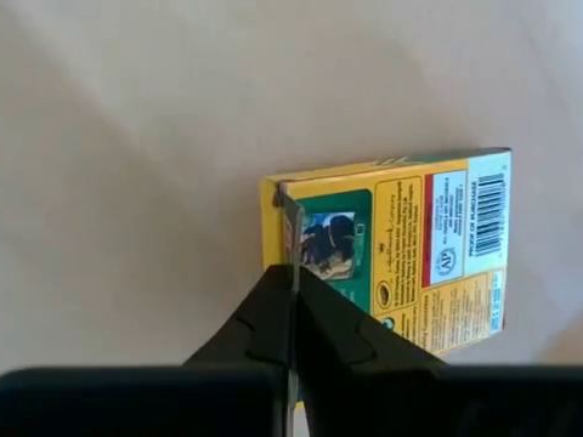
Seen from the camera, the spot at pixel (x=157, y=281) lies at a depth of 12 cm.
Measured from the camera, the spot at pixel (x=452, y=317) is 15 cm away.
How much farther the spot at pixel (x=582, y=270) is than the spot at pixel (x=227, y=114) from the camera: 7 cm.
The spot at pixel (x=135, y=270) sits 12 cm from the camera.
